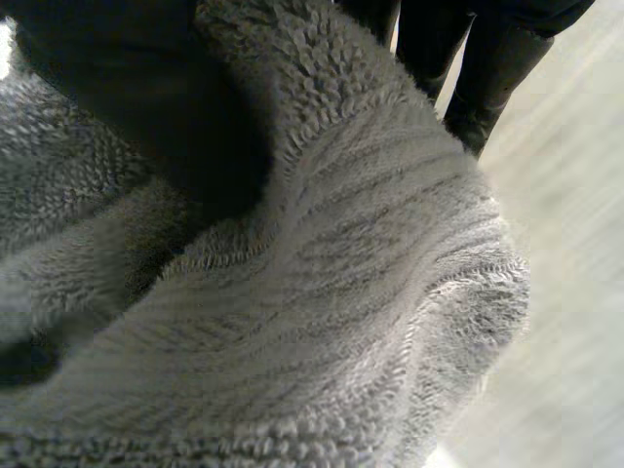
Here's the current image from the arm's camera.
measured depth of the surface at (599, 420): 49.0 cm.
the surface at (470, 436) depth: 56.0 cm.
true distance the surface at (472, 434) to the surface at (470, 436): 0.4 cm.
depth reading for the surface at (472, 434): 56.0 cm.
